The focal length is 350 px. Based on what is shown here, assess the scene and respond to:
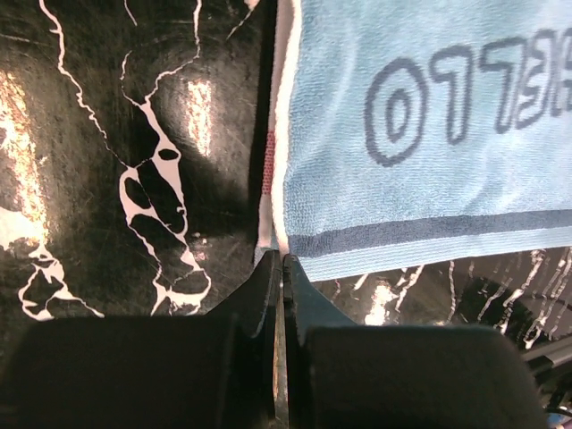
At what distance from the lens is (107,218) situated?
0.136 meters

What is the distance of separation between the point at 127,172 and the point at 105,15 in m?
0.052

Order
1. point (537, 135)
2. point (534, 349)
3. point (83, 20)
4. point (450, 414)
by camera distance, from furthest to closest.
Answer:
point (534, 349) > point (537, 135) > point (83, 20) > point (450, 414)

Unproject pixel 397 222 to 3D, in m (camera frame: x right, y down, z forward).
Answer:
(0.058, 0.002, 0.183)

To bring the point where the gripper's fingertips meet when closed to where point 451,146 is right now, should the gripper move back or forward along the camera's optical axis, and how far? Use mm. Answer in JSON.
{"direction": "forward", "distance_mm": 34}

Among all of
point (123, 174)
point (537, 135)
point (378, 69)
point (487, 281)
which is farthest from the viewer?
point (487, 281)

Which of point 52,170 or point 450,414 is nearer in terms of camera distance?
point 450,414

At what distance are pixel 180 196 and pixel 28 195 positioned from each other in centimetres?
5.2

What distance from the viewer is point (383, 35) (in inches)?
5.84

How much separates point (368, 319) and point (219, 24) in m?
0.188

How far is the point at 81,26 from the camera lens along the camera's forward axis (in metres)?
0.110

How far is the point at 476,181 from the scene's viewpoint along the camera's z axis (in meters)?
0.199

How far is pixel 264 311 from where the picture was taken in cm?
8.3

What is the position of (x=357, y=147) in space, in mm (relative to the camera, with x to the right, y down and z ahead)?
(32, -32, 161)

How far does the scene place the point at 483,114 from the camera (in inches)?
7.25

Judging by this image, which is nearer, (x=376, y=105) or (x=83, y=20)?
(x=83, y=20)

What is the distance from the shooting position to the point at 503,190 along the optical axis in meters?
0.210

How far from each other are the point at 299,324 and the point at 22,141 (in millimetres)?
111

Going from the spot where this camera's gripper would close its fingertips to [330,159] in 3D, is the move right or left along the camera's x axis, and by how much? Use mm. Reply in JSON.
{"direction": "right", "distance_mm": 21}

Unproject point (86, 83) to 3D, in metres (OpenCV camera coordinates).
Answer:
(-0.068, -0.045, 0.116)

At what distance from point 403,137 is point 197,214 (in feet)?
0.341

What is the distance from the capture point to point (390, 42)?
150mm

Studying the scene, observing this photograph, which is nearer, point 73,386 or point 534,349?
point 73,386

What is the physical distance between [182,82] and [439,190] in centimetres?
14.1

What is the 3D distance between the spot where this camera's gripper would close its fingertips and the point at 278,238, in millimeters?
11

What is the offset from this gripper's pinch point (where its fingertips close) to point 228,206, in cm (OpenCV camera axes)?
(-2.4, -2.4, 0.6)

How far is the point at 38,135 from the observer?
116 mm
